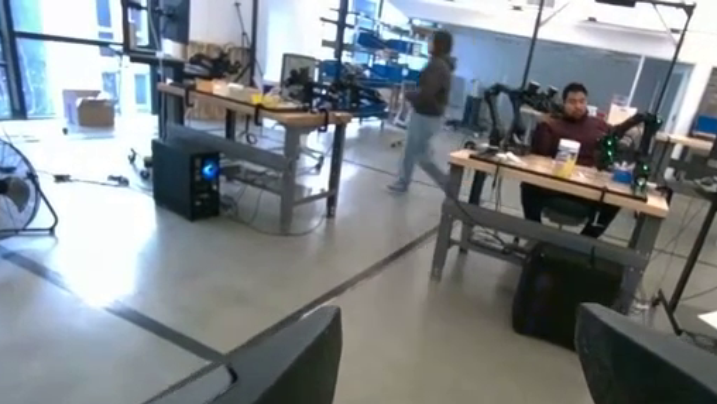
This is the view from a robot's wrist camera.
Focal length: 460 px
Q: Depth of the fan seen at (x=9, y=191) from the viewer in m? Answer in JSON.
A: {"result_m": 2.70}
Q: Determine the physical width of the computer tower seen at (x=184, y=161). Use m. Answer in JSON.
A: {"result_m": 0.48}
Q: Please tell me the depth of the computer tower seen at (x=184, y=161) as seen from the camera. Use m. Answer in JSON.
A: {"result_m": 3.26}
